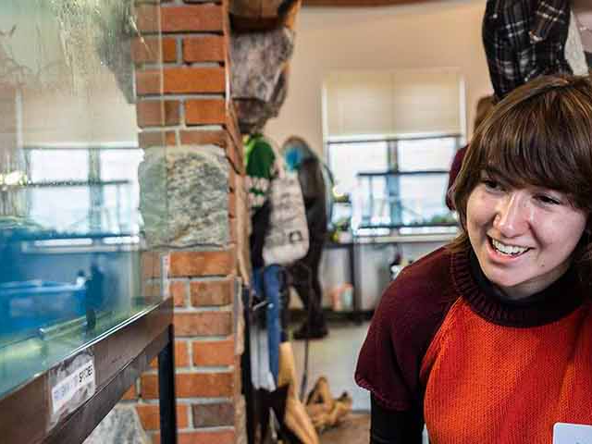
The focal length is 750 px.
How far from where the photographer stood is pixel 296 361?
5196 mm

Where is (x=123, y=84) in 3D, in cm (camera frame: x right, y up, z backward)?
(-31, 25, -136)

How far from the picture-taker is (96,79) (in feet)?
3.69

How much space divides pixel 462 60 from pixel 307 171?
8.31 feet

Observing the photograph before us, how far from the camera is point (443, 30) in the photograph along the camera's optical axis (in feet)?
23.8

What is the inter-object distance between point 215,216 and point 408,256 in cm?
554

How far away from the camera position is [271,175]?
306 centimetres

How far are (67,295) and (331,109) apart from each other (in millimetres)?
6687

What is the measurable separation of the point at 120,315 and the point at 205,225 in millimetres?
854

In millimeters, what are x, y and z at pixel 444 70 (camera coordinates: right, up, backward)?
(1453, 1478, -7278)

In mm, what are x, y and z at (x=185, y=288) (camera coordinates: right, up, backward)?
(-297, -178, -2017)

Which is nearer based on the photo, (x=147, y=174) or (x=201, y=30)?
(x=147, y=174)

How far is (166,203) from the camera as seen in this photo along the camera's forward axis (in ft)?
6.42

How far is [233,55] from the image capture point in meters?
2.64

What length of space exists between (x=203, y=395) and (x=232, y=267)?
0.35m

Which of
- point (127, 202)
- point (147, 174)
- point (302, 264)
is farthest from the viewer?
point (302, 264)

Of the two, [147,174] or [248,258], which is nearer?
[147,174]

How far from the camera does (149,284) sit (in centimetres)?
151

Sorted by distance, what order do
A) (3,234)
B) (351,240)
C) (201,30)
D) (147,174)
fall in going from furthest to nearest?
(351,240) → (201,30) → (147,174) → (3,234)

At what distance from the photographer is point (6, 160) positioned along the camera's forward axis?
26.8 inches

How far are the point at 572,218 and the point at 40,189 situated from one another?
70 cm

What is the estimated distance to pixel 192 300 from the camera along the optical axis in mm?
2020
